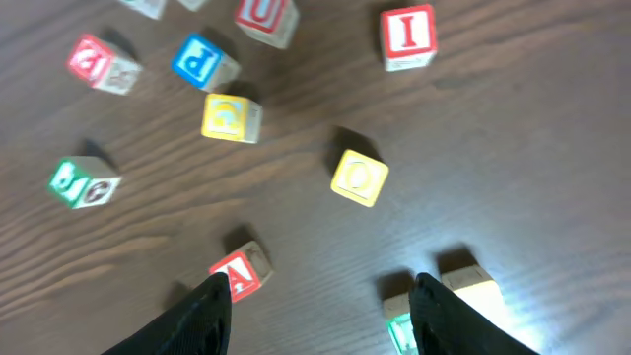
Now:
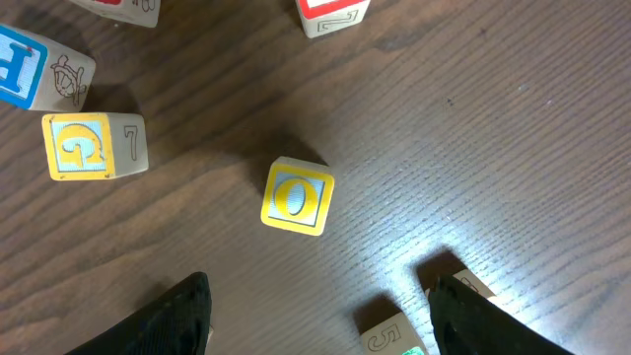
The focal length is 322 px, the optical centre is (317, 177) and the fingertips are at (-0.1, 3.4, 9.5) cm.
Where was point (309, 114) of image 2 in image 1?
[376, 124]
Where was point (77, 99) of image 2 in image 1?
[224, 87]
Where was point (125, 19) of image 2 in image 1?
[268, 42]
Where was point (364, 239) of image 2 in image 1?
[400, 223]
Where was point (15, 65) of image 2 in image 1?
[201, 61]
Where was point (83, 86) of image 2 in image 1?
[229, 79]
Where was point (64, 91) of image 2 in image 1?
[220, 81]
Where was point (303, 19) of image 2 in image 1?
[385, 58]
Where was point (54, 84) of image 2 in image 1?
[218, 75]
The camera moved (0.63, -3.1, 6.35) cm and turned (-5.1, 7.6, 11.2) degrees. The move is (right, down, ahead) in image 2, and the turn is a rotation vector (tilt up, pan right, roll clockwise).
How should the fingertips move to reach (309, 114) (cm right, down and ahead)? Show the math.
Same point in image 1: (376, 124)
Lens distortion: small
With the camera's turn undone = (376, 124) rotated by (5.1, -7.6, -11.2) degrees = (319, 89)
Shift in y = 89 - 114 = -25 px
Pixels from centre = 89 - 177 = -88 px
Depth = (focal length * move down - pixels from centre * move ahead) / shift = (322 * (-3.1) - (-88) * 6.35) / (-25) = (-998.2 - (-558.8)) / (-25) = -439.4 / (-25) = 17.6 cm
Right of the camera = (x - centre x) * depth / focal length = (309 - 317) * 17.6 / 322 = -0.4 cm
Down from the camera = (y - centre y) * depth / focal length = (114 - 177) * 17.6 / 322 = -3.4 cm
Offset = (right, down, depth) - fingertips = (-0.4, -3.4, 17.6) - (-0.1, 3.4, 9.5) = (-0.3, -6.8, 8.1) cm
Between the fingers? no
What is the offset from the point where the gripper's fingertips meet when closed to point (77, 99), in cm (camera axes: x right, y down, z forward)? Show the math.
Same point in image 1: (224, 87)
Lens distortion: small
With the camera's turn undone = (224, 87) rotated by (5.1, -7.6, -11.2) degrees = (152, 76)
Shift in x = 152 - 77 = 75 px
Pixels from centre = 152 - 317 = -165 px
Depth = (focal length * move right - pixels from centre * move ahead) / shift = (322 * 0.63 - (-165) * 6.35) / 75 = (202.86 - (-1047.75)) / 75 = 1250.61 / 75 = 16.7 cm
Right of the camera ~ -12.7 cm
Down from the camera ~ -4.2 cm
Offset = (right, down, depth) - fingertips = (-12.7, -4.2, 16.7) - (-0.1, 3.4, 9.5) = (-12.6, -7.6, 7.2) cm
Between the fingers? no
